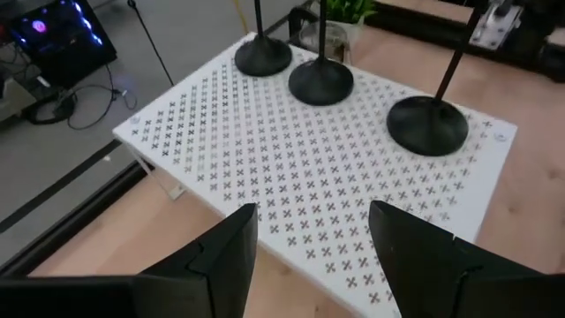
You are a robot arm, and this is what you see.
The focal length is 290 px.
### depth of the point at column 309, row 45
Its depth is about 44.2 centimetres.

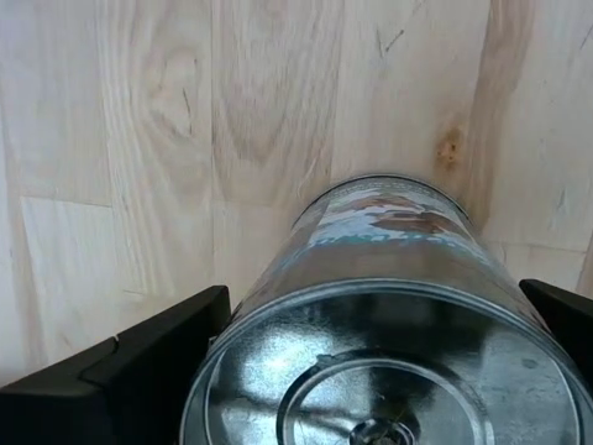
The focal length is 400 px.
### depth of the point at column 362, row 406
Its depth is about 6.6 centimetres.

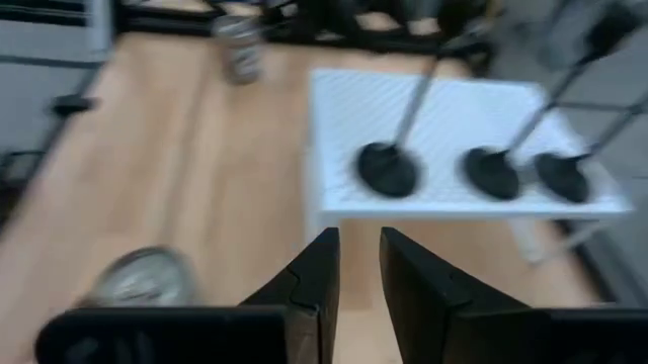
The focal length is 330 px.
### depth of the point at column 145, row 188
Its depth is about 43.4 centimetres.

